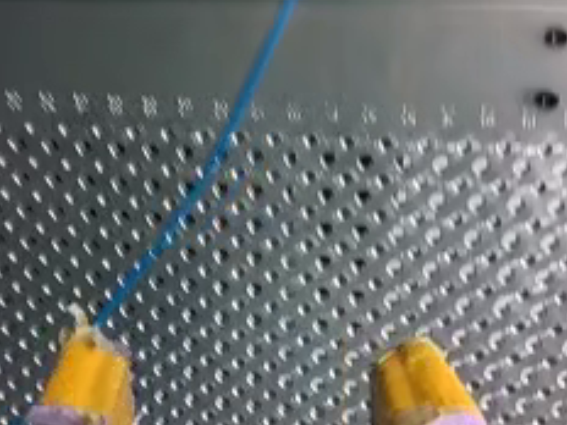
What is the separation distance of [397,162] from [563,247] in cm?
10.0

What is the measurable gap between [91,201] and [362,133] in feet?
0.530

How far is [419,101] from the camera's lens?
1.274 feet

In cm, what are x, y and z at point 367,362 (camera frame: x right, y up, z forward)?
(5.0, -9.0, 43.8)

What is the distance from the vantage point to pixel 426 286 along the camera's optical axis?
420 mm

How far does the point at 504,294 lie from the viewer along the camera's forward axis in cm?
41.6

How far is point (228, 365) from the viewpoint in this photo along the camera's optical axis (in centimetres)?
45.2

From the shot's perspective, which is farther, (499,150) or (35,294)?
(35,294)

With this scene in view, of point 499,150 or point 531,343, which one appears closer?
point 499,150

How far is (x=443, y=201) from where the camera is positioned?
16.03 inches

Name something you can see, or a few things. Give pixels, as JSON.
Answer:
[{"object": "blue cable", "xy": [204, 184]}]

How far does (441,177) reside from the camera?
39.9cm

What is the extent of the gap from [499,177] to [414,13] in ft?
0.315

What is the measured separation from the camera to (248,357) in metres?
0.449

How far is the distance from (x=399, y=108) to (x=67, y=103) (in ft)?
0.600

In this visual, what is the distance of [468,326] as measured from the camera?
42.4cm

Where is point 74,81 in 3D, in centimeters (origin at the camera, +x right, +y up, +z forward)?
(-11.6, 7.2, 40.6)

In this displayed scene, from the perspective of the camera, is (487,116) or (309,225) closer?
(487,116)
